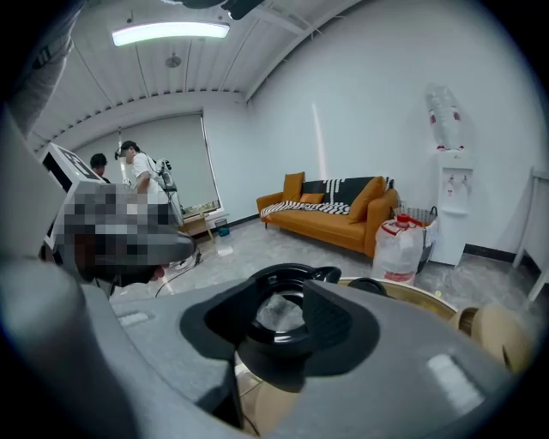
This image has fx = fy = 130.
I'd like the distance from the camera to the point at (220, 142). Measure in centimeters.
Around 239.4 cm
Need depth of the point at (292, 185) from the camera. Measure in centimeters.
Around 209.6 cm
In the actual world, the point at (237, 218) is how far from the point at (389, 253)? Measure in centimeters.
Around 274.2 cm
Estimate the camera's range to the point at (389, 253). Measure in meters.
Around 0.527 m
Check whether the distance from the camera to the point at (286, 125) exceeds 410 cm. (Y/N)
N
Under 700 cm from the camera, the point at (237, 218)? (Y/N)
Y
